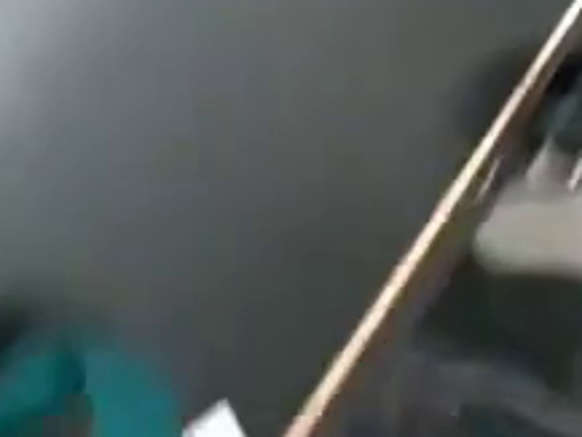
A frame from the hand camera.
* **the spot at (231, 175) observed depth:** 35.7 centimeters.
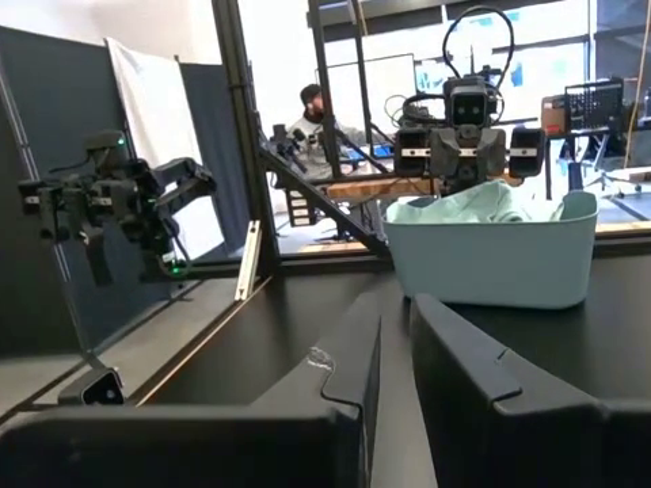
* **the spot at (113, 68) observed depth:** 263.2 centimeters.
